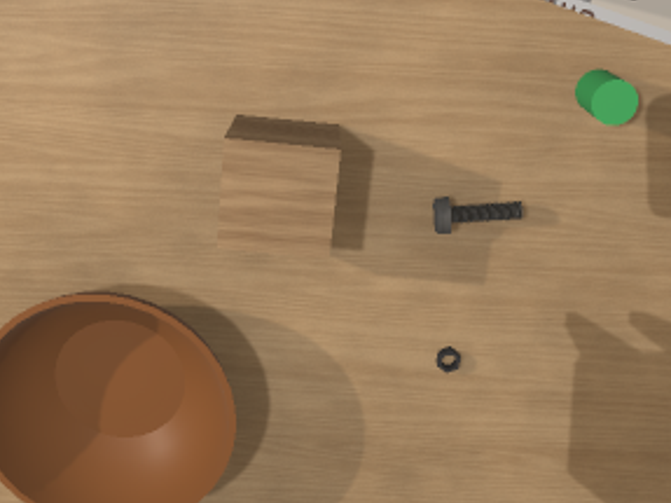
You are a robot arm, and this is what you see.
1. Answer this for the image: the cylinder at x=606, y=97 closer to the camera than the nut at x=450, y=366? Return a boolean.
true
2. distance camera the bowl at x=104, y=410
42 cm
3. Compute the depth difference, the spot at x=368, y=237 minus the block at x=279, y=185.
5 cm
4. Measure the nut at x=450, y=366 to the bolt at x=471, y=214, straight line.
7 cm
